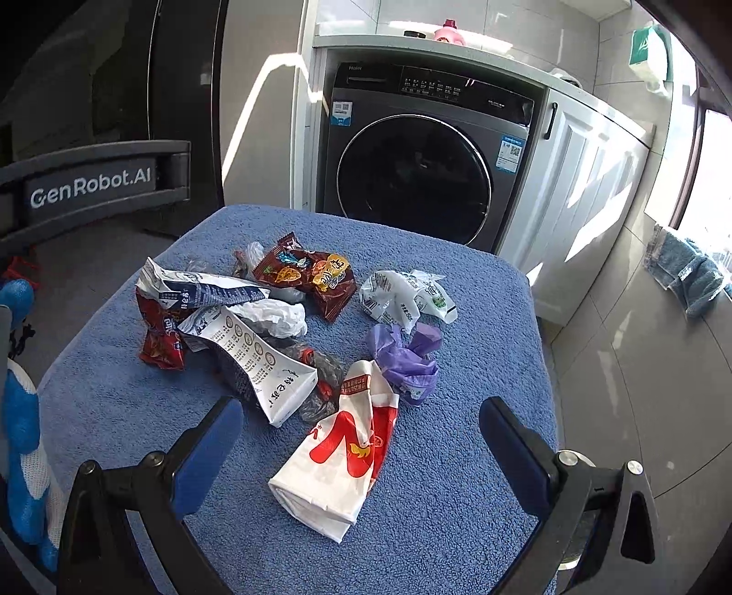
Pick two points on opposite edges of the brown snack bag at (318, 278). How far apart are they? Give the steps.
Actual span ≈ 10.9 cm
Edge pixels: (270, 251), (350, 297)
Apparent span = √((350 − 270)² + (297 − 251)²) = 92 px
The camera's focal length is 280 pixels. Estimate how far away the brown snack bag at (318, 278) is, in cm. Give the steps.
Depth = focal length × actual span ÷ apparent span = 280 × 10.9 ÷ 92 = 33.2 cm
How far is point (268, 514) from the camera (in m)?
0.16
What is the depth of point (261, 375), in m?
0.21
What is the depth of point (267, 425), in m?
0.21
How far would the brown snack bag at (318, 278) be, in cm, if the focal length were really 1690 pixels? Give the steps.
Depth = focal length × actual span ÷ apparent span = 1690 × 10.9 ÷ 92 = 200.2 cm
